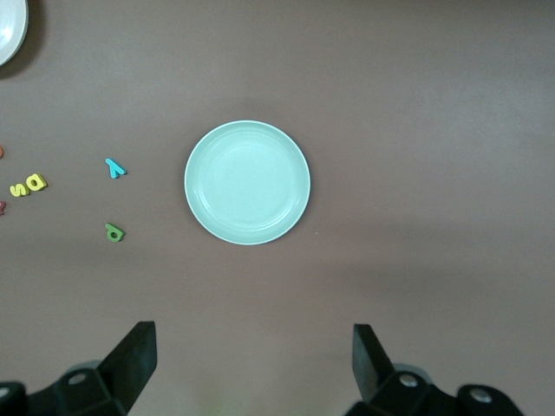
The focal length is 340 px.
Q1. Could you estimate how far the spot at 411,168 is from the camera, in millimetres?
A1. Approx. 551 millimetres

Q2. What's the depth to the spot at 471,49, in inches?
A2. Approx. 20.2 inches

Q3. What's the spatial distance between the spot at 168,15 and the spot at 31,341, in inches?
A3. Approx. 24.6 inches

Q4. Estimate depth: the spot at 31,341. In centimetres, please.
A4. Approx. 61.9 centimetres

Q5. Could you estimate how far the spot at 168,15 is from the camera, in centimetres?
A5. Approx. 50.3 centimetres

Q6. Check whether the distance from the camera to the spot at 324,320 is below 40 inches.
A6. Yes

